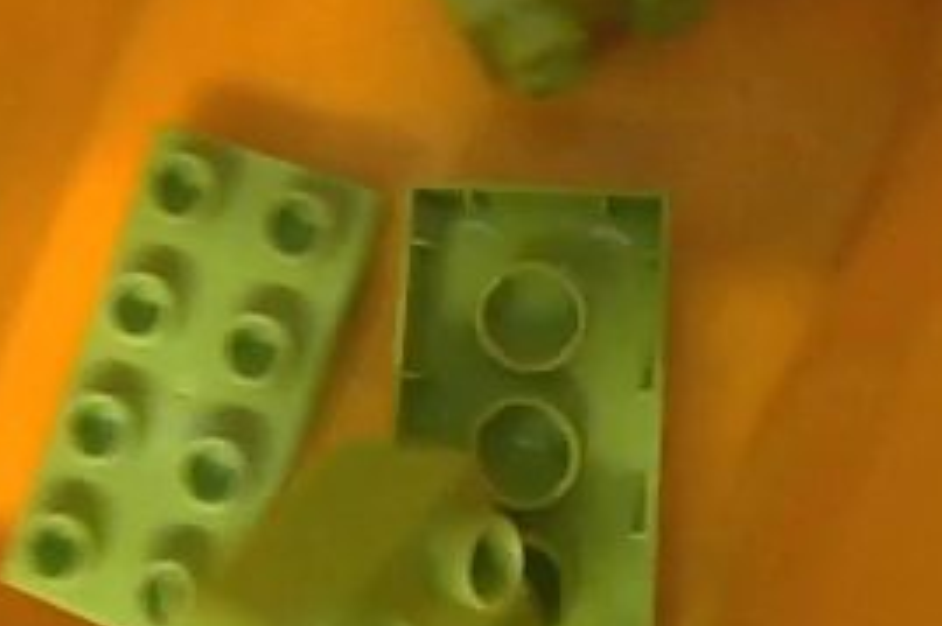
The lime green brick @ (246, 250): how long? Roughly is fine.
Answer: 6 cm.
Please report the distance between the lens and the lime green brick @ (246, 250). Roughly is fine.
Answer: 18 cm.
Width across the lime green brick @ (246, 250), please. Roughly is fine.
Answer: 3 cm.
